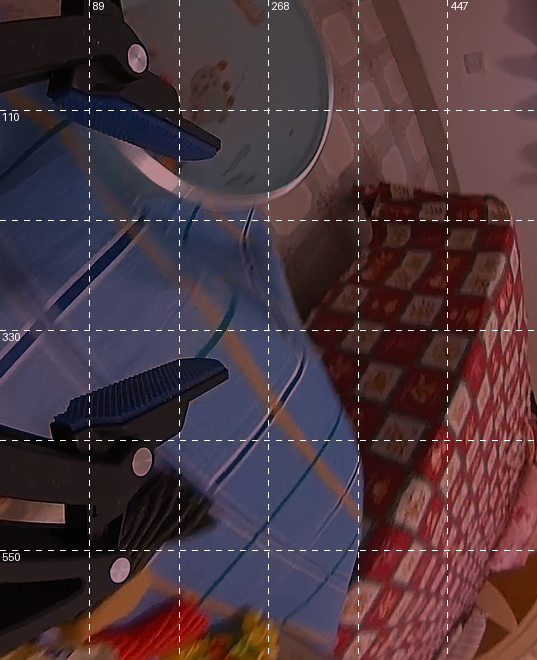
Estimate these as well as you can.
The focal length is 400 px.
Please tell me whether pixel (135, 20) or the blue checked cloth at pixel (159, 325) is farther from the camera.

Pixel (135, 20)

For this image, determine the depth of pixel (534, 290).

76.4 inches

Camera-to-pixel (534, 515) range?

61.8 inches

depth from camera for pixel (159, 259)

8.5 inches

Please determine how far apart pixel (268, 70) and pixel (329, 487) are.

15.4 inches

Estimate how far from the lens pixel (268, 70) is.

12.3 inches

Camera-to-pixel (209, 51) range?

12.9 inches

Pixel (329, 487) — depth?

13.8 inches

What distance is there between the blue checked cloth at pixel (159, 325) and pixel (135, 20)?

12.1 inches

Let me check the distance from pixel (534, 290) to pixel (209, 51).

89.7 inches

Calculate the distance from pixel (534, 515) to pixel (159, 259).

86.7 inches

